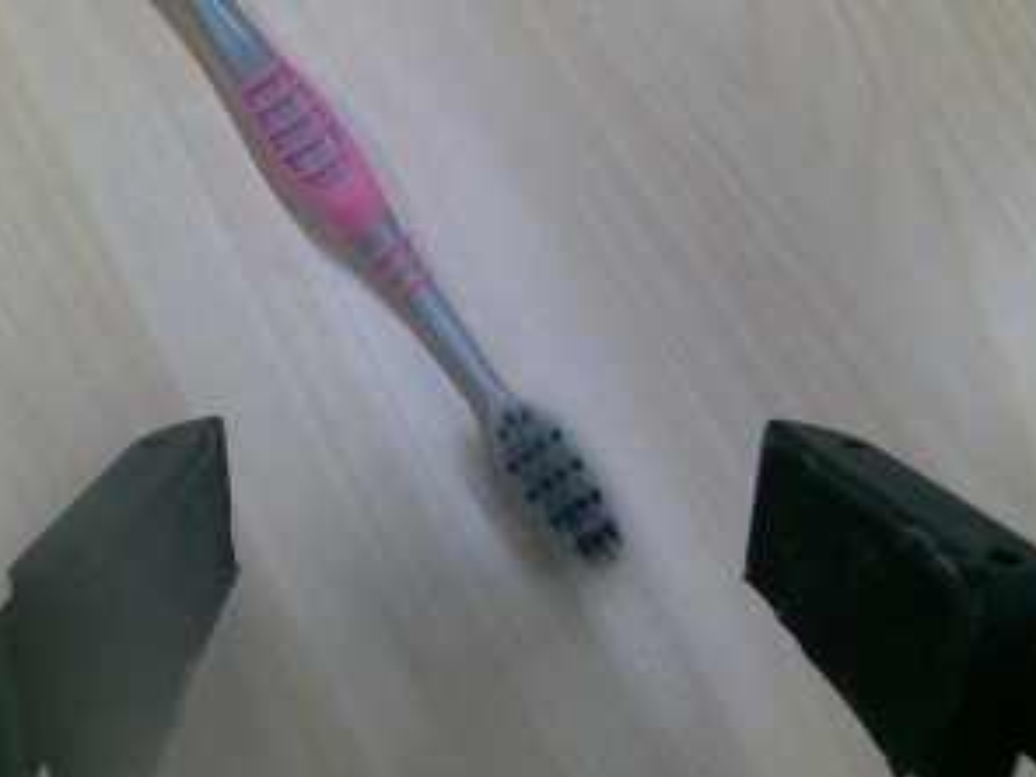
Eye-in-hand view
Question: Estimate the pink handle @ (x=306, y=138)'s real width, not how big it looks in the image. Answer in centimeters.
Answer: 1.3cm

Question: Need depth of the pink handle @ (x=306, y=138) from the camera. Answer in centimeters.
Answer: 13.8cm

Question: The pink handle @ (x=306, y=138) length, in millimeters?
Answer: 36mm

